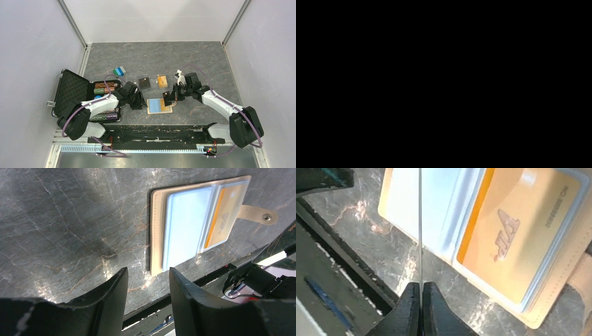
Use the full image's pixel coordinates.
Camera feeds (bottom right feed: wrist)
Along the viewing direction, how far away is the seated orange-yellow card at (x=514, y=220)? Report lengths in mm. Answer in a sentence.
The range from the camera to the seated orange-yellow card at (x=514, y=220) is 203 millimeters.

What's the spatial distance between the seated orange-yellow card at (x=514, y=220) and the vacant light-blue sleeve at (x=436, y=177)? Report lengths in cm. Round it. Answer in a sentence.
The distance separating the seated orange-yellow card at (x=514, y=220) and the vacant light-blue sleeve at (x=436, y=177) is roughly 7 centimeters.

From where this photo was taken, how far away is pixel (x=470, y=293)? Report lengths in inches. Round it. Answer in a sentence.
The camera sees pixel (x=470, y=293) at a depth of 10 inches.

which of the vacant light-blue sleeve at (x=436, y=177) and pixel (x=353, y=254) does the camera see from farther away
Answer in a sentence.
Between the vacant light-blue sleeve at (x=436, y=177) and pixel (x=353, y=254), the more distant from the lens is pixel (x=353, y=254).

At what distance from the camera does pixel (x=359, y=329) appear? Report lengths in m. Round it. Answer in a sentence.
The distance from the camera to pixel (x=359, y=329) is 0.38 meters.

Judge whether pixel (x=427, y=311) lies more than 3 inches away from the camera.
Yes

